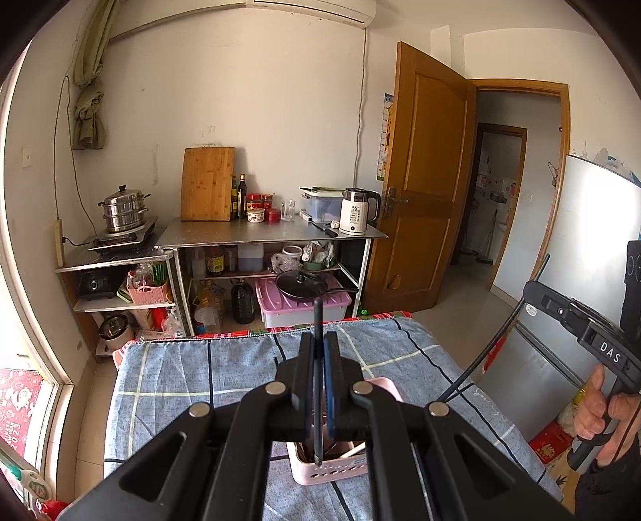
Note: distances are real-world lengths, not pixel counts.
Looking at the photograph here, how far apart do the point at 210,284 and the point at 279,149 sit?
3.121ft

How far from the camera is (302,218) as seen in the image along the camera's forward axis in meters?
1.51

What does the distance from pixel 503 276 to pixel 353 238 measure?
2284 millimetres

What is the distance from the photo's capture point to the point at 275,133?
130.7 cm

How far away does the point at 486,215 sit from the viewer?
10.178 ft

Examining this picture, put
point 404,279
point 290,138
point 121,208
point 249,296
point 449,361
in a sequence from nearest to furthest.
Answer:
point 449,361 < point 121,208 < point 290,138 < point 249,296 < point 404,279

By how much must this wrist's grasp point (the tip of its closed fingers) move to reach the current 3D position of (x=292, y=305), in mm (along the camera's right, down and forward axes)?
(-137, 130, 1229)

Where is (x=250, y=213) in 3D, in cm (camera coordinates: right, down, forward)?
(-38.7, -36.1, 136.4)

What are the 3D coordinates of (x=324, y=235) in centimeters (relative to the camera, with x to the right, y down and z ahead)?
(4.0, -21.0, 126.6)

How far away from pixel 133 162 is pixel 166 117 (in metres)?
0.33

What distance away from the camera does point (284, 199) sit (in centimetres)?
151.6

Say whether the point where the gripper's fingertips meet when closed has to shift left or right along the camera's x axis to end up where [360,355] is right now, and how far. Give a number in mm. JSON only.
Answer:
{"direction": "right", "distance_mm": 102}

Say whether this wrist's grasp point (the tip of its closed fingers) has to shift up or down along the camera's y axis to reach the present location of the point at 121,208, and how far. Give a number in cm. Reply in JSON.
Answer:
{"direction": "up", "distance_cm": 36.4}

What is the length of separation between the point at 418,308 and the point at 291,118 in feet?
5.74

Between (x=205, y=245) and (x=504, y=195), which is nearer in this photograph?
(x=205, y=245)

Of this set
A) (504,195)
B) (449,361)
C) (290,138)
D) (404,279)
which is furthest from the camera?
(504,195)

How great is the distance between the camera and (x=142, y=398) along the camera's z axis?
0.35 meters

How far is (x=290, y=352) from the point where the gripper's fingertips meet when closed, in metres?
0.42

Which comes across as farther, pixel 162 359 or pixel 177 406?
pixel 162 359

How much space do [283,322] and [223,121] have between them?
4.063 ft

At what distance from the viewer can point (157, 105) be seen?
95.2 centimetres

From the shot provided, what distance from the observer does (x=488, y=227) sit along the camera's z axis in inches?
126.81

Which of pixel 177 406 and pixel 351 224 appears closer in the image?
pixel 177 406

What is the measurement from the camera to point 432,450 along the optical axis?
2.04 inches

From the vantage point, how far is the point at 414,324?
658 mm

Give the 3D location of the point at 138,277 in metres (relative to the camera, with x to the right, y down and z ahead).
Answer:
(-0.894, 0.007, 0.997)

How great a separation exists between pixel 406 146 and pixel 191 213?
1325 mm
